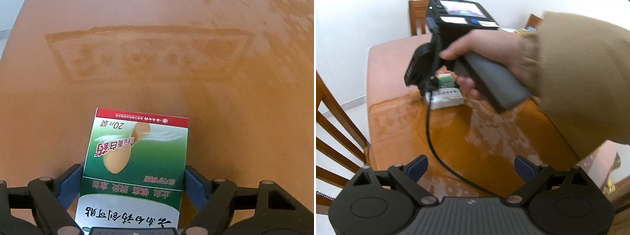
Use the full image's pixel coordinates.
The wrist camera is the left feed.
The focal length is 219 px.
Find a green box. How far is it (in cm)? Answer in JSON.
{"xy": [138, 167], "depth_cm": 12.4}
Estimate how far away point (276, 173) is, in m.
0.160
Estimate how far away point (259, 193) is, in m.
0.072
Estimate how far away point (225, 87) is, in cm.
19.3
